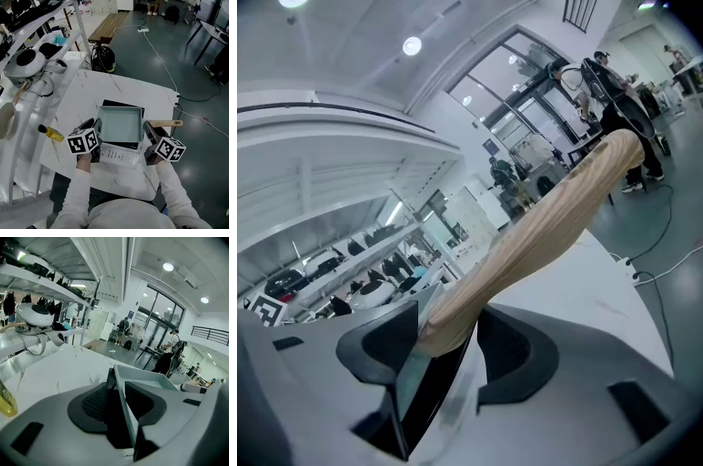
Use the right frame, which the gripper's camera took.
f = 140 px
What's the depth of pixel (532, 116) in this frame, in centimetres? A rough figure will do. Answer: 290 centimetres.
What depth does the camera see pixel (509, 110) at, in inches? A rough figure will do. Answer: 118 inches.
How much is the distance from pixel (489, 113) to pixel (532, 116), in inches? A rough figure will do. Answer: 45 inches.
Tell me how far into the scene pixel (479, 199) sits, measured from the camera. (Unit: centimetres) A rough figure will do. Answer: 351 centimetres.
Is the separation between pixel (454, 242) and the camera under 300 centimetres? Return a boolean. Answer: False
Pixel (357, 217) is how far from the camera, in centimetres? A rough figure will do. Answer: 104 centimetres.
